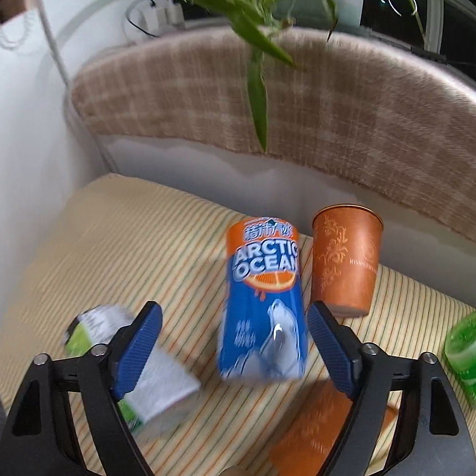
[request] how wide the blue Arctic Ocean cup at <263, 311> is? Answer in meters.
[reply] about 0.054 m
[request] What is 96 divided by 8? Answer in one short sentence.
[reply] 96 divided by 8 is 12.
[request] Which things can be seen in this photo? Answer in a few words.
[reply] Blue can, brown-orange cups, white-and-green item, green object, plant leaves, gripper
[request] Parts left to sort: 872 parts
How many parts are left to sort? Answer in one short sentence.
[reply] There are 872 parts left to sort.
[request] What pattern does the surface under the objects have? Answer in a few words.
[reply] Thin coloured stripes
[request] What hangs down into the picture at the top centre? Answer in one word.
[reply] Leaves
